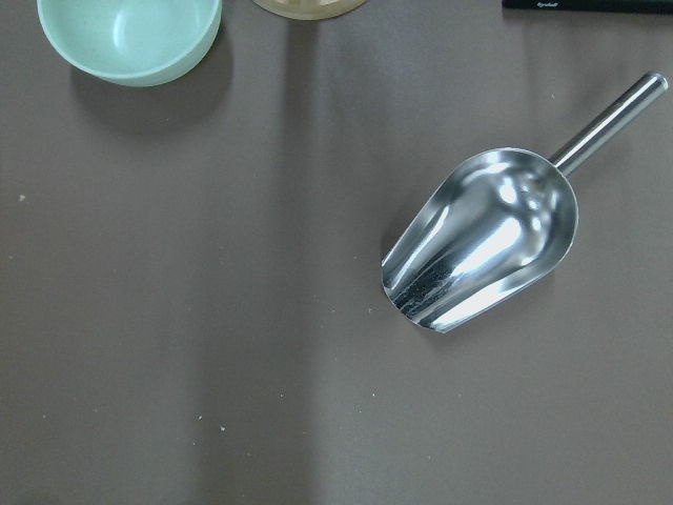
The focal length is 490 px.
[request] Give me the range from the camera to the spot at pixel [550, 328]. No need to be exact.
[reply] Looks like 37 centimetres.
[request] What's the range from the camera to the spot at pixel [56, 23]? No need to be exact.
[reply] It's 36 centimetres away.
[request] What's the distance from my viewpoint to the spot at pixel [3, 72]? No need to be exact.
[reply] Its depth is about 41 centimetres.
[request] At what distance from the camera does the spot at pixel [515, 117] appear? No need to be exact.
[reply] I'd estimate 39 centimetres.
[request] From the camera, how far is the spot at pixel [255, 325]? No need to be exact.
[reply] About 38 centimetres from the camera.
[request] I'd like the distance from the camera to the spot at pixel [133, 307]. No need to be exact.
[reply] Approximately 38 centimetres.
